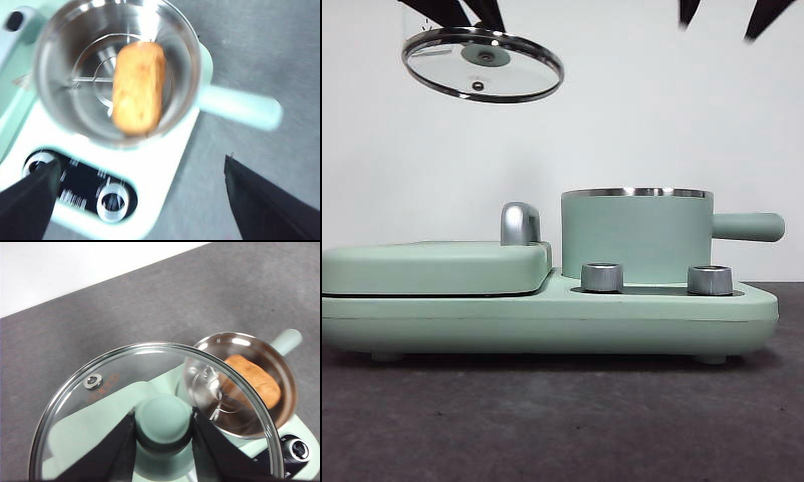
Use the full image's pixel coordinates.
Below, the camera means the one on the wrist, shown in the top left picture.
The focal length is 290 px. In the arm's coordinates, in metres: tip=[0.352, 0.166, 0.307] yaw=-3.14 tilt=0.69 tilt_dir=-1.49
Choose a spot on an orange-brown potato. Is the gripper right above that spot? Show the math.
Orange-brown potato: pixel (138, 88)
Spot straight below the gripper: (152, 184)
Gap right in the image ≈ -0.011 m
Gap up in the image ≈ 0.081 m
Image right, in the arm's axes = (cos(yaw), sin(yaw)) = (cos(-3.14), sin(-3.14)) = (-1.000, -0.002)
Image up, in the arm's axes = (-sin(yaw), cos(yaw)) = (0.002, -1.000)
Move = gap right × image right + gap up × image up = -0.011 × (-1.000, -0.002) + 0.081 × (0.002, -1.000) = (0.011, -0.081) m
New position = tip + move = (0.352, 0.166) + (0.011, -0.081) = (0.363, 0.085) m
Distance to move = √(0.011² + (-0.081)²) = 0.082 m
Lined up (within 0.02 m)? 0.082 ≥ 0.02, so no
